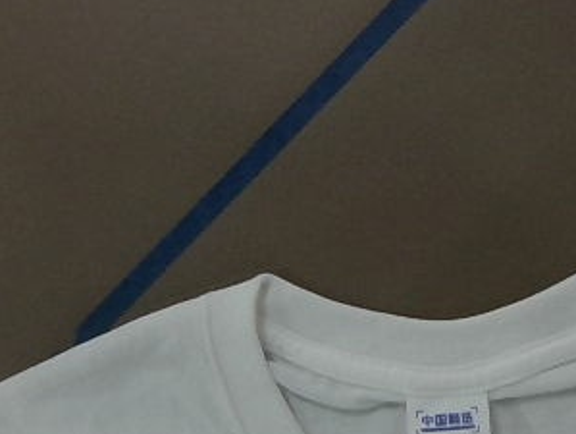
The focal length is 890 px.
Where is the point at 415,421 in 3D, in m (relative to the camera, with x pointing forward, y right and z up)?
(0.328, 0.047, -0.075)

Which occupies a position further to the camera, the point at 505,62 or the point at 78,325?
the point at 78,325

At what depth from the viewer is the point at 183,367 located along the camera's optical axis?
356mm

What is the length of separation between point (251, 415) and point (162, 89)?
0.14 m

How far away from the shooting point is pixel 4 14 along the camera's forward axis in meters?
0.40

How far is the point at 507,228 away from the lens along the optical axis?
1.067 feet

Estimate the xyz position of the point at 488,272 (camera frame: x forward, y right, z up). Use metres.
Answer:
(0.326, 0.074, -0.021)

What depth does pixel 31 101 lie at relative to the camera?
389 mm

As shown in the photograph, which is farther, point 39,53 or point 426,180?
point 39,53

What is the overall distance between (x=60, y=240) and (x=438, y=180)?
0.518ft

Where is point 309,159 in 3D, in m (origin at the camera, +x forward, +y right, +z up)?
(0.350, 0.008, 0.023)

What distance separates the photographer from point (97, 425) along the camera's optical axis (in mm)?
367

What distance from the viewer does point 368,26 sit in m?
0.35

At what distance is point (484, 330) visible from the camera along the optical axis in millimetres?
324

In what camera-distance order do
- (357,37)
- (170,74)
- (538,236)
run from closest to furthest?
(538,236), (357,37), (170,74)

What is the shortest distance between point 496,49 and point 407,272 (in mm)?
92

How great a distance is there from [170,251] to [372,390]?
0.10 meters

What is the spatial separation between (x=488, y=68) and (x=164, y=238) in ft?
0.48

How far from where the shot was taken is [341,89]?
0.35m

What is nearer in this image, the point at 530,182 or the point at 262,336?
the point at 530,182

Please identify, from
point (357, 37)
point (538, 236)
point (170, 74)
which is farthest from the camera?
point (170, 74)

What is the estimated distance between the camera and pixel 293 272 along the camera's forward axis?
0.35m

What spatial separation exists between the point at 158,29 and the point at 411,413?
0.605 ft
